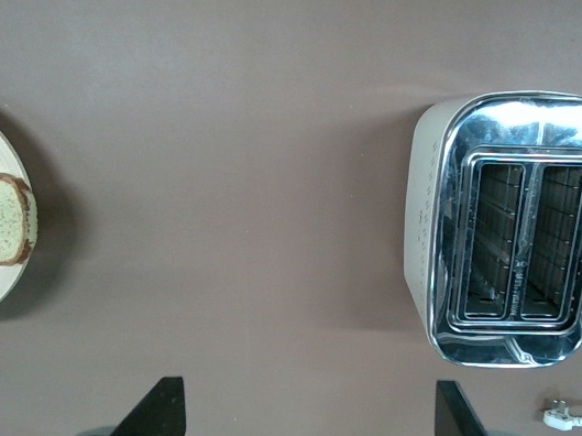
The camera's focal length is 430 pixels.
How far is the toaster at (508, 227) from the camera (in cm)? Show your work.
Physical size ≈ 24.5 cm
Opposite edges: (496, 366), (521, 92)
Apparent size = √((521 - 496)² + (366 - 92)²) = 275 px
Distance from the camera = focal length · physical size / apparent size = 430 · 24.5 / 275 = 38.3 cm
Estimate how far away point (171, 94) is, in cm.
50.3
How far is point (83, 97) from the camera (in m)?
0.504
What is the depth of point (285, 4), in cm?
47.9
